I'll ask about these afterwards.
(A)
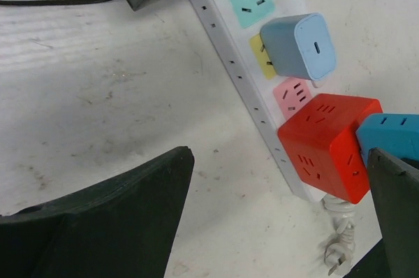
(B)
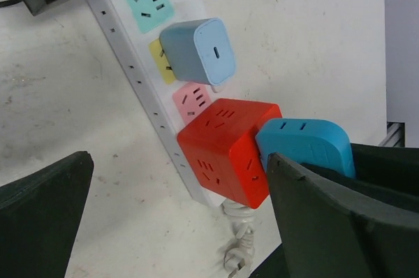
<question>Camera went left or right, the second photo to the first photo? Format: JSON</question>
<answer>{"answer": "left"}</answer>
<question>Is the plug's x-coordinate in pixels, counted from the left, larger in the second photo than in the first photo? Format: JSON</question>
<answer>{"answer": "no"}</answer>
